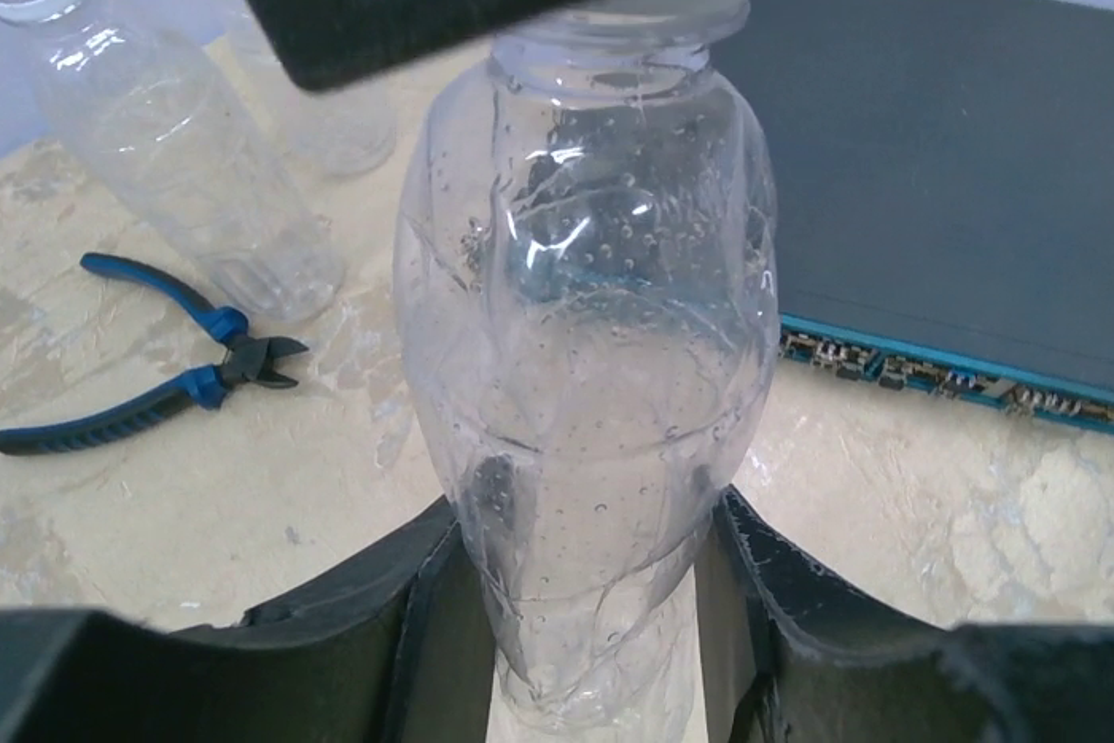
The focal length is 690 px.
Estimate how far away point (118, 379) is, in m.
0.372
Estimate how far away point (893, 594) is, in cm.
33.8
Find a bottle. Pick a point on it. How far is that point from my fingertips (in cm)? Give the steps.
Where the fingertips would meet: pixel (605, 478), depth ~ 14.8 cm
Bottle: pixel (140, 105), depth ~ 25.2 cm
Ahead = object depth - fingertip depth = 25.2 - 14.8 = 10.4 cm
Right of the fingertips ~ -17.8 cm
Down from the fingertips ~ -12.1 cm
Total distance = sqrt(ahead**2 + right**2 + down**2) = sqrt(10.4**2 + (-17.8)**2 + (-12.1)**2) = 23.9 cm
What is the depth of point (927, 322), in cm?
35.3
